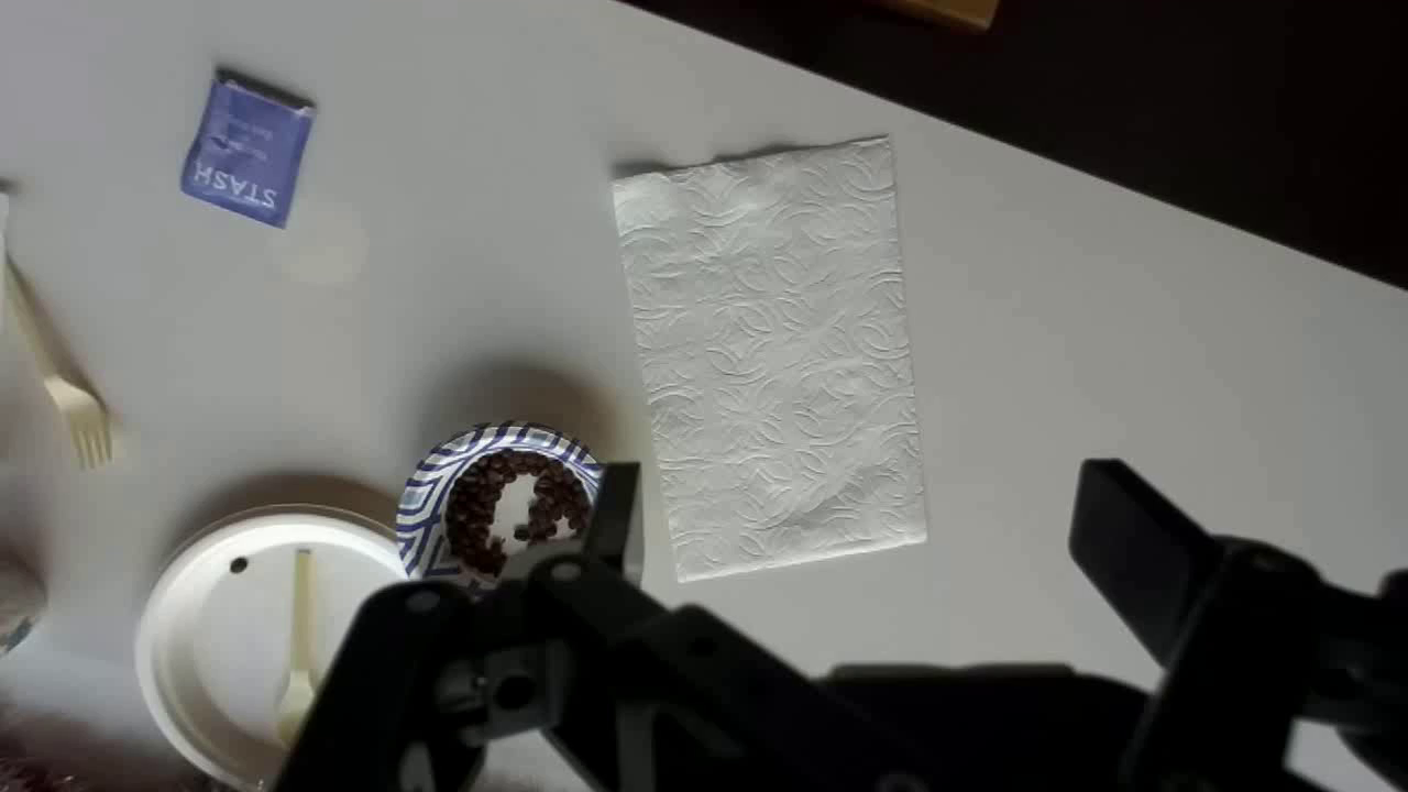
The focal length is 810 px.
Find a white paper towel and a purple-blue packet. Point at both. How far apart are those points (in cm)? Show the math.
White paper towel: pixel (776, 363), depth ≈ 54.7 cm
Purple-blue packet: pixel (248, 155), depth ≈ 49.2 cm
Gap across the image ≈ 34.9 cm
Depth gap = 54.7 - 49.2 = 5.5 cm
Straight-line distance = √(gap across the image² + depth gap²) = √(34.9² + 5.5²) = 35.3 cm
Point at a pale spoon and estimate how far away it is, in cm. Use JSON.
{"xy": [303, 616], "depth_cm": 56.3}
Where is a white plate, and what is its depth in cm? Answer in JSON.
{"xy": [163, 638], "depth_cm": 54.7}
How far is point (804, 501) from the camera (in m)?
0.569
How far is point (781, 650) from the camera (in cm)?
59.3
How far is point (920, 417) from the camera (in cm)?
56.2
